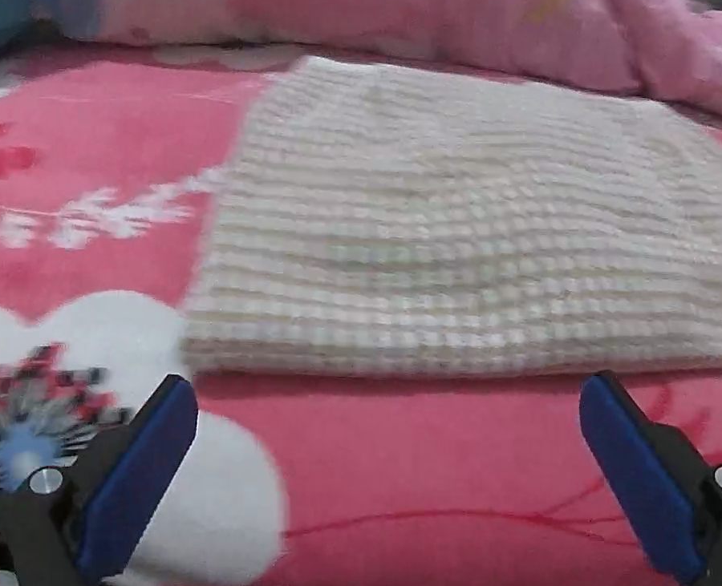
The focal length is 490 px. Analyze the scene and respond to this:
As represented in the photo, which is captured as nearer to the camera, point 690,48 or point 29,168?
point 29,168

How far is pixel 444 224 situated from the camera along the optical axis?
0.32 m

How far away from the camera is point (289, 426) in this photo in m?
0.26

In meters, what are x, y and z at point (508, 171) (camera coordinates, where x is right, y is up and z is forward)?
(0.110, 0.090, 0.351)

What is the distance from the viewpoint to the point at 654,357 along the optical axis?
0.28 meters

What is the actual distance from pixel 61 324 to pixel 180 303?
0.08 meters

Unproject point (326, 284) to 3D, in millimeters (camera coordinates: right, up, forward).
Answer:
(-21, 5, 304)

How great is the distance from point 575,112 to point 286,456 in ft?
1.34

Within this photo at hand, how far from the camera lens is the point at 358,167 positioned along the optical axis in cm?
34.9

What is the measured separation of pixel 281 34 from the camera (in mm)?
521

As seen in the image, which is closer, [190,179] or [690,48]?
[190,179]

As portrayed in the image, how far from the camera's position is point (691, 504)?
0.07 m

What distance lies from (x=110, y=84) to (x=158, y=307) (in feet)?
1.27

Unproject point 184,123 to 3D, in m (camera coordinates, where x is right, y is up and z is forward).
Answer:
(-0.174, 0.162, 0.443)

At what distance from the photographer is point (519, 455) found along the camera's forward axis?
0.27m

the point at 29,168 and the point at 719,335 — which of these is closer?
the point at 719,335

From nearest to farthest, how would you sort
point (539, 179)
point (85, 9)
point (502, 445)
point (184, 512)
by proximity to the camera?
point (184, 512), point (502, 445), point (539, 179), point (85, 9)

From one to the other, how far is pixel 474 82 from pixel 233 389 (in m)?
0.35

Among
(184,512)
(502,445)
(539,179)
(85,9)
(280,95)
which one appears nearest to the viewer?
(184,512)

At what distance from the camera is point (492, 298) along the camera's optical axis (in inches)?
11.79

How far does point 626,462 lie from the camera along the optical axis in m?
0.09

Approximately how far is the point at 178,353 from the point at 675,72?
2.147 ft

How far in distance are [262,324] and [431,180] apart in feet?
0.52
